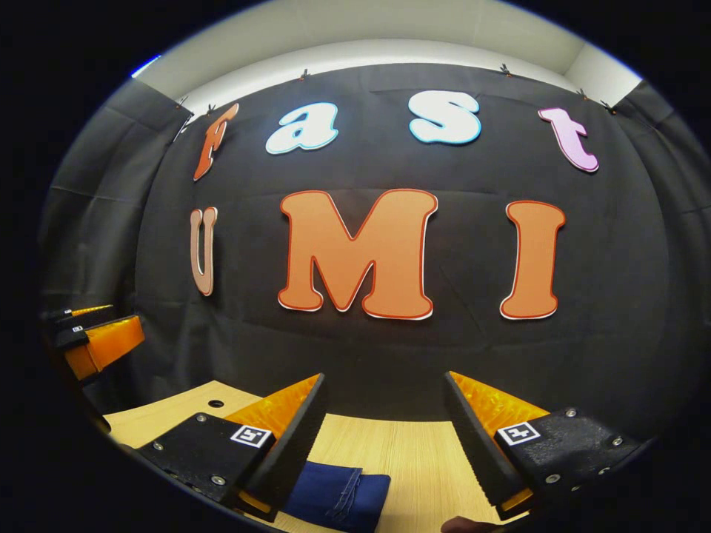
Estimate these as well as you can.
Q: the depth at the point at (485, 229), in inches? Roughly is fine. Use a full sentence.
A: In camera coordinates, the point at (485, 229) has a depth of 17 in.
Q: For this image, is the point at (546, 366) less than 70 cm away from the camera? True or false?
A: true
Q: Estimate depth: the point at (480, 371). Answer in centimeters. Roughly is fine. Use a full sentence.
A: The estimated depth of the point at (480, 371) from the camera is 45 cm.
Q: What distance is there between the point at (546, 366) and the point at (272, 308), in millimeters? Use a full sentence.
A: In the real scene, the point at (546, 366) and the point at (272, 308) are separated by 736 mm, point to point.
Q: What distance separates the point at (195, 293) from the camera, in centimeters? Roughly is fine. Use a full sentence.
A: The camera sees the point at (195, 293) at a depth of 65 cm.
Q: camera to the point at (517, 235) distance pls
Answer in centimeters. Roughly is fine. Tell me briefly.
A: The depth of the point at (517, 235) is 42 cm.
